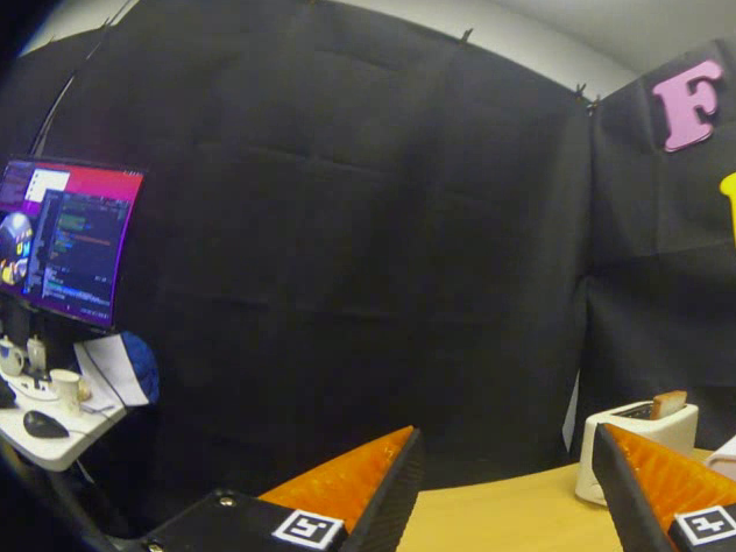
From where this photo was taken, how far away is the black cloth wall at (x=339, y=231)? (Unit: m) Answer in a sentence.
The black cloth wall at (x=339, y=231) has a depth from the camera of 0.865 metres.
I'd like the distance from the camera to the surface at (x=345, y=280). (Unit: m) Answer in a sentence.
The z-distance from the camera to the surface at (x=345, y=280) is 0.859 metres.
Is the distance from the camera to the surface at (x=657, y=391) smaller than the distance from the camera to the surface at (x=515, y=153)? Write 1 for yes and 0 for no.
1
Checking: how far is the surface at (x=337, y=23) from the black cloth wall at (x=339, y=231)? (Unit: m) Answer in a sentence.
The surface at (x=337, y=23) and the black cloth wall at (x=339, y=231) are 0.745 metres apart.
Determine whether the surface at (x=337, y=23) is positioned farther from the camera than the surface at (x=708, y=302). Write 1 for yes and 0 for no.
1
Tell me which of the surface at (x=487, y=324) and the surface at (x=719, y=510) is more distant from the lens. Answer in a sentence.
Between the surface at (x=487, y=324) and the surface at (x=719, y=510), the more distant from the lens is the surface at (x=487, y=324).
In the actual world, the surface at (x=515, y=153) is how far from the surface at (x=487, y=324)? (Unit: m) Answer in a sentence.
Taking depth into account, the surface at (x=515, y=153) and the surface at (x=487, y=324) are 0.583 metres apart.
